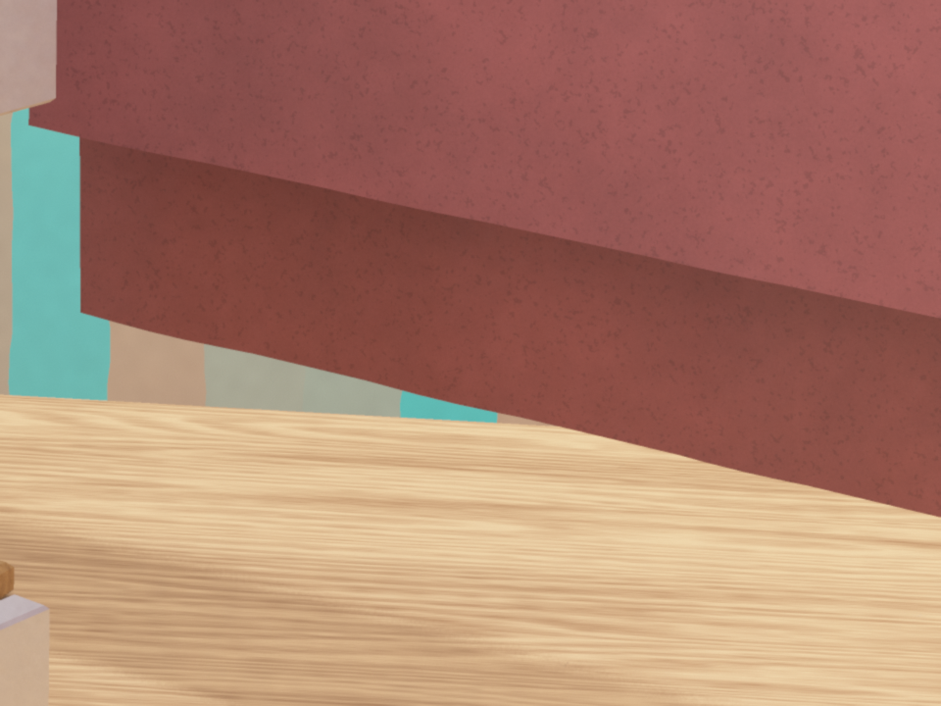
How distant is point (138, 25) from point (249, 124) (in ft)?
0.140

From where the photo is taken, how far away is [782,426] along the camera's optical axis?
3.245 feet

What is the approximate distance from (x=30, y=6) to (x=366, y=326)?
0.691 feet

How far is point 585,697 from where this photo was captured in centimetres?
117.0

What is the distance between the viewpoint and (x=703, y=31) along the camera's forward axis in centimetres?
94.1

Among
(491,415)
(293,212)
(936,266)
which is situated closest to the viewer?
(936,266)

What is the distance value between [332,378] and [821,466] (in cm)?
66.3

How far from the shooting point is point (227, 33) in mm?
1012

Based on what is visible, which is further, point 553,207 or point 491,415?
point 491,415

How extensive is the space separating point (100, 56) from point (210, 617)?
0.818 ft

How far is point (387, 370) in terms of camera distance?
1.047 metres

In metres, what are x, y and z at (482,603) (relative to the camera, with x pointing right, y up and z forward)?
(0.004, -0.084, 1.237)

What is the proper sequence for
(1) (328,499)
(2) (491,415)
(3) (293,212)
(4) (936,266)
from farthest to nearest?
(2) (491,415) → (1) (328,499) → (3) (293,212) → (4) (936,266)

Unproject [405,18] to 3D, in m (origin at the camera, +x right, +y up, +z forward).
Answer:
(-0.017, 0.089, 0.983)

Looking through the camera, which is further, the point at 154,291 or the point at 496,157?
the point at 154,291

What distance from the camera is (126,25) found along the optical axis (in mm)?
1027

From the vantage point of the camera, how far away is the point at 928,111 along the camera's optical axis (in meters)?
0.916

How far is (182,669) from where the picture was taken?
117.6 centimetres

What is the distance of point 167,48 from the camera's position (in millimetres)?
1022

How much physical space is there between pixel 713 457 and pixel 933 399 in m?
0.069

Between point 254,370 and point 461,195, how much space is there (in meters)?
0.652

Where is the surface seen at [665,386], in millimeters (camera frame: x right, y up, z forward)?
(53, -9, 1004)
